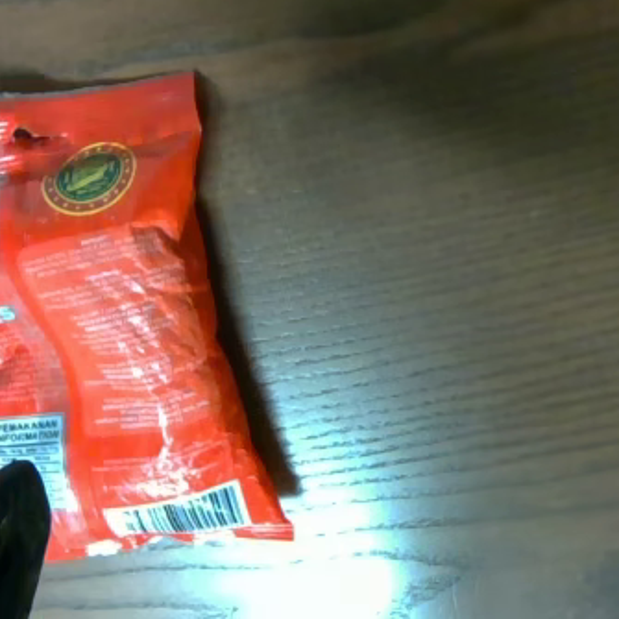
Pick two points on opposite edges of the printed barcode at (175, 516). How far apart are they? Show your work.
True size ≈ 4.2 cm
Edges: (115, 530), (243, 502)
Size in the image = sqrt((243 - 115)^2 + (530 - 502)^2) = 131 px
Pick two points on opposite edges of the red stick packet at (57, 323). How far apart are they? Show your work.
True size ≈ 15.2 cm
Edges: (8, 97), (107, 553)
Size in the image = sqrt((107 - 8)^2 + (553 - 97)^2) = 467 px
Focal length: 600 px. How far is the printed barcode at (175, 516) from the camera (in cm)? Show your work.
Depth = focal length * true size / size in the image = 600 * 4.2 / 131 = 19.2 cm
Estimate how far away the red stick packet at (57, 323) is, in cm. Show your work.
Depth = focal length * true size / size in the image = 600 * 15.2 / 467 = 19.5 cm
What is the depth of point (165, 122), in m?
0.189
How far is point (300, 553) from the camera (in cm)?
22.3
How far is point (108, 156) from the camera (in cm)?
18.5
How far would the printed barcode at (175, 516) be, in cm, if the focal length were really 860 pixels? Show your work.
Depth = focal length * true size / size in the image = 860 * 4.2 / 131 = 27.6 cm
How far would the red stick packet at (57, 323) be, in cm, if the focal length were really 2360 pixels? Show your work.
Depth = focal length * true size / size in the image = 2360 * 15.2 / 467 = 76.8 cm
